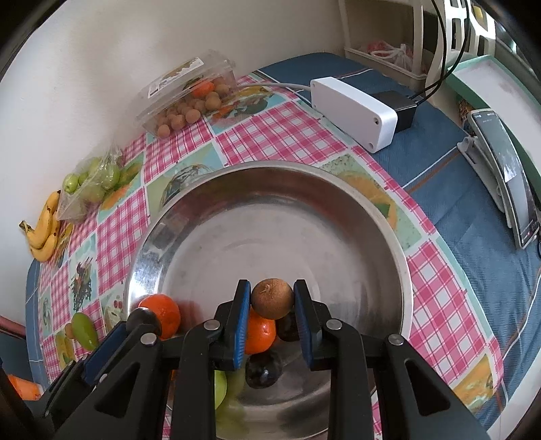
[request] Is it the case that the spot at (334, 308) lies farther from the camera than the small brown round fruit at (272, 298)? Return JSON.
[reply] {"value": true}
